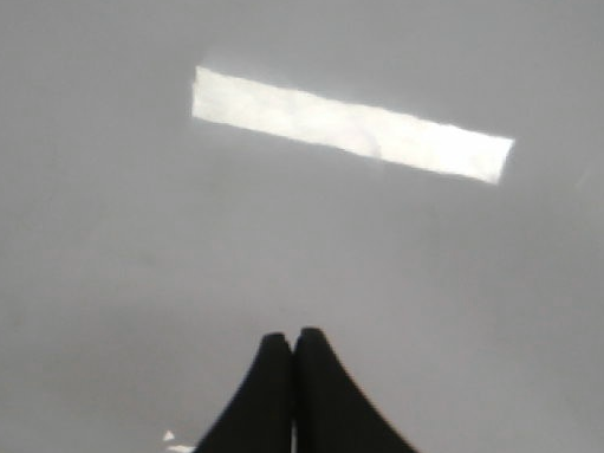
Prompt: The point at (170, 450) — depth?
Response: 0.183m

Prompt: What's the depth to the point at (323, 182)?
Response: 0.213m

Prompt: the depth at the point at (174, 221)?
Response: 0.203m

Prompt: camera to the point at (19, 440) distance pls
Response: 0.183m

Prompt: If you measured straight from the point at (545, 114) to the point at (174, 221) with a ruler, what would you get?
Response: 0.150m

